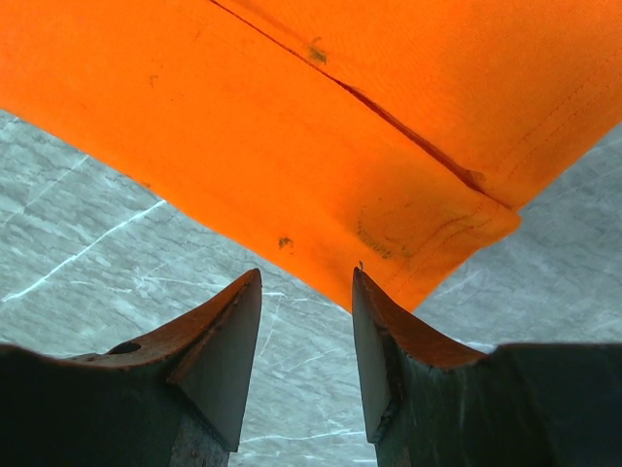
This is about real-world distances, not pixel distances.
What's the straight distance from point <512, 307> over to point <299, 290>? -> Somewhere around 120 millimeters.
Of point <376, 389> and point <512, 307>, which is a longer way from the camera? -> Point <512, 307> is further away.
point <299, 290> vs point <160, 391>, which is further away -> My answer is point <299, 290>.
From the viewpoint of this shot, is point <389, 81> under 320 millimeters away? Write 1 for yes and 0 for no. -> 1
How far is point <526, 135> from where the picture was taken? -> That's 152 millimeters.
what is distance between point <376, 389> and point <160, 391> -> Best guess: 48 millimeters.
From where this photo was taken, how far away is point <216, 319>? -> About 95 millimeters.
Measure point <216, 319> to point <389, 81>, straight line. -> They're about 111 millimeters apart.
